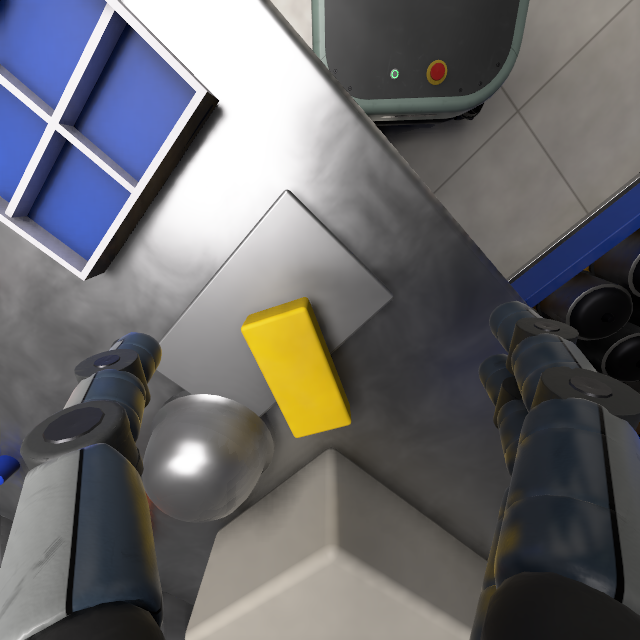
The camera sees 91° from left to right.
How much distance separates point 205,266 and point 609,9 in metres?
1.369

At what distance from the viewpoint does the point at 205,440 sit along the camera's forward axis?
0.290 metres

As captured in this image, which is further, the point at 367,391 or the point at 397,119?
the point at 397,119

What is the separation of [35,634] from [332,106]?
0.909 ft

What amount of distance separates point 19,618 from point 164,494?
0.968ft

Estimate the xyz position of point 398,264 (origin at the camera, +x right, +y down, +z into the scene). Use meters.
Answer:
(0.070, -0.049, 0.275)

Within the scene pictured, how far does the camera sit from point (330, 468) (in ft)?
1.090

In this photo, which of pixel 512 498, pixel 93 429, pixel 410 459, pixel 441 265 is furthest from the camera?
pixel 410 459

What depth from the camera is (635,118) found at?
3.204 ft

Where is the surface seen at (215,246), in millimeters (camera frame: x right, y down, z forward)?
(-92, -64, 273)

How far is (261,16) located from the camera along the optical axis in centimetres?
20.9

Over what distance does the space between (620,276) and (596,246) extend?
0.147 m

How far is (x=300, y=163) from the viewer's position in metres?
0.244

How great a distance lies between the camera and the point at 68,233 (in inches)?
10.35

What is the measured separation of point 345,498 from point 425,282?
22.5 cm

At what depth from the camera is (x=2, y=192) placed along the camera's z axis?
251 mm

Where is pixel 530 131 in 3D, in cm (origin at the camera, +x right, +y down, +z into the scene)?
(67.6, -60.5, 99.7)

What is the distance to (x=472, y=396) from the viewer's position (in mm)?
332

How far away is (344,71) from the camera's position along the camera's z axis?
0.736 m

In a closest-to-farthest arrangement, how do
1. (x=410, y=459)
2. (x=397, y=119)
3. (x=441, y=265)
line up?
(x=441, y=265), (x=410, y=459), (x=397, y=119)

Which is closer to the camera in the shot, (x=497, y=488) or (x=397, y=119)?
(x=497, y=488)

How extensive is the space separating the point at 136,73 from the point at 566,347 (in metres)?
0.296

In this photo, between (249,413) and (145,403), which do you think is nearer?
(145,403)
